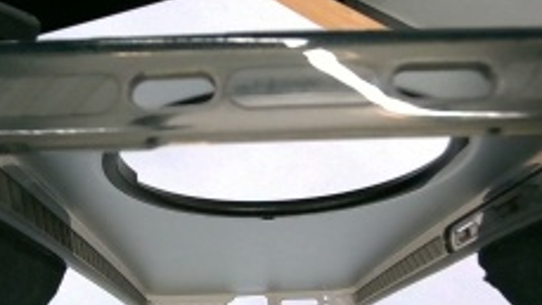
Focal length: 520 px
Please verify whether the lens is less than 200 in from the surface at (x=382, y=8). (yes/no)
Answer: Yes
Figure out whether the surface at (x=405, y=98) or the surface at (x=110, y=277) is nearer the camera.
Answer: The surface at (x=405, y=98)
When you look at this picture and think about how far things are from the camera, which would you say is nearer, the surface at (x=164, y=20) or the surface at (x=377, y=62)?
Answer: The surface at (x=377, y=62)
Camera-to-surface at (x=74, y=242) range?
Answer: 3.2 in
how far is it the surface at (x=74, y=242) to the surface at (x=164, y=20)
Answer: 22.2 in
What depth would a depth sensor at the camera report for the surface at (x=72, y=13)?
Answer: 43.2 in
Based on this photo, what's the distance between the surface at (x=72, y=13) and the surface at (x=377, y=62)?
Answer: 46.5 in
